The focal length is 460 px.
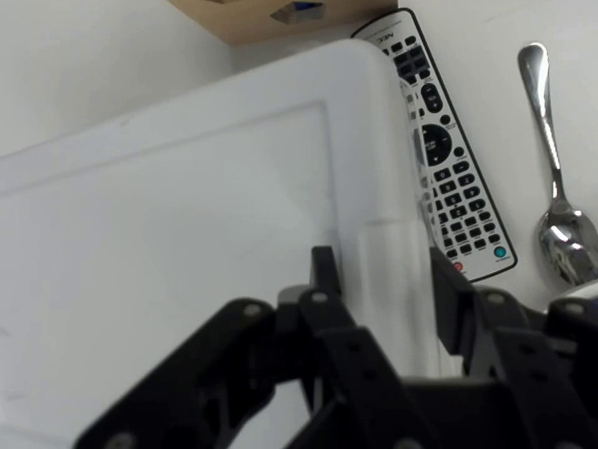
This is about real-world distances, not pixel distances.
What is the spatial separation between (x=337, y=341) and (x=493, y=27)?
31.7cm

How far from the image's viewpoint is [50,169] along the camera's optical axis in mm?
245

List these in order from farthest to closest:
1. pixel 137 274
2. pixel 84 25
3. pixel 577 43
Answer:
pixel 84 25, pixel 577 43, pixel 137 274

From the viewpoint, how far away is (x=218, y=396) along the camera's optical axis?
0.100m

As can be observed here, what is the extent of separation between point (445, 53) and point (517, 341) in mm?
293

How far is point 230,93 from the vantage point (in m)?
0.195

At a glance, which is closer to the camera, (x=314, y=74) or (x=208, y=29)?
(x=314, y=74)

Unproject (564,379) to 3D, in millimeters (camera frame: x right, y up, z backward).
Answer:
(52, -30, -90)

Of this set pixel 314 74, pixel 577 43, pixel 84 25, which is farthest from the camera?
pixel 84 25

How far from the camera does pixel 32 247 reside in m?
0.258

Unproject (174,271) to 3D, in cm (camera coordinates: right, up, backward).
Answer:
(-5.9, -2.2, -21.6)

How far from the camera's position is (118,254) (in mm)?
230

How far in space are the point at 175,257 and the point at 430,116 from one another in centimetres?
22.1

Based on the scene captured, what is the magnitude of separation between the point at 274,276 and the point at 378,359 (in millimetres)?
102

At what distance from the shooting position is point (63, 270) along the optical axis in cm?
24.8

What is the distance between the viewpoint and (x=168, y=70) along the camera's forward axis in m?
0.392

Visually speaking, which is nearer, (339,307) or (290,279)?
(339,307)

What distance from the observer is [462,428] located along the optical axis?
0.279 ft

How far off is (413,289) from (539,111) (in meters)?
0.240

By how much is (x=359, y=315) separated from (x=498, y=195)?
22.6 centimetres

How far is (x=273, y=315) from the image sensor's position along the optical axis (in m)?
0.123

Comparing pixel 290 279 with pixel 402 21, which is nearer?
pixel 290 279

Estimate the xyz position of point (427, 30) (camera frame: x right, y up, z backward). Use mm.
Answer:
(96, 145, -344)
